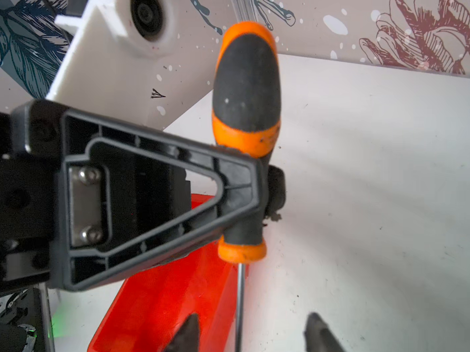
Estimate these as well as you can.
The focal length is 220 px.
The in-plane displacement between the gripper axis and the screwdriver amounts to 0.001 m to the left and 0.081 m up.
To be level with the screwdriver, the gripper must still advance 0.016 m.
